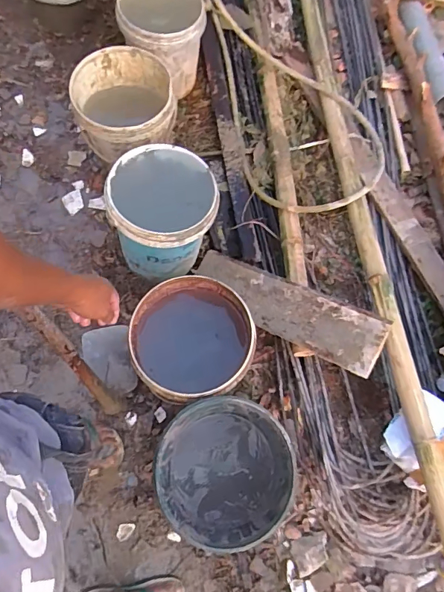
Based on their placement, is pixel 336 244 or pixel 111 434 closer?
pixel 111 434

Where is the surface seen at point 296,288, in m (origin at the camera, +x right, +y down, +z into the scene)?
(0.223, -0.021, 1.265)

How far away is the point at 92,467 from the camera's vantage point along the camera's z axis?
47.54 inches

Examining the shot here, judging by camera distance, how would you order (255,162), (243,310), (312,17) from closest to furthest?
(243,310), (255,162), (312,17)

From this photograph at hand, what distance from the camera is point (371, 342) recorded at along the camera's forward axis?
1122mm

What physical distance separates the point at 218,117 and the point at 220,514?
134.8 cm

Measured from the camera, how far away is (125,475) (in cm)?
121.4

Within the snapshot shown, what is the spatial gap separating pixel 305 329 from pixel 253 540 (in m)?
0.556

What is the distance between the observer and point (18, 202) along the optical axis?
150.3cm

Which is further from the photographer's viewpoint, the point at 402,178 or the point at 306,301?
the point at 402,178

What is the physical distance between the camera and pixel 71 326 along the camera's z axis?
135.6cm

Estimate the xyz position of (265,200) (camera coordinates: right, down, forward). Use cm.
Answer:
(15.5, -34.1, 150.1)

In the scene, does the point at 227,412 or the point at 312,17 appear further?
the point at 312,17

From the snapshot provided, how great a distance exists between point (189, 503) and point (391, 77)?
5.734 ft

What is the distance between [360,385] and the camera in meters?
1.329

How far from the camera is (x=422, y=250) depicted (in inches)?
55.36

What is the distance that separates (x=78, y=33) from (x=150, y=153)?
0.949 m

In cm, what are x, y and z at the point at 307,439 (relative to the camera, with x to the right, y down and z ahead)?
(25.4, 42.7, 125.4)

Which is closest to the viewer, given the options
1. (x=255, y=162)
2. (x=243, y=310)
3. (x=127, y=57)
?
(x=243, y=310)

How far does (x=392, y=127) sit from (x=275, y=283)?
86.0 centimetres

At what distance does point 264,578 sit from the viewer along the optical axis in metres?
1.138

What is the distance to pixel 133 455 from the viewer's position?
1.239m

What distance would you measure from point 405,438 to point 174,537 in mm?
682
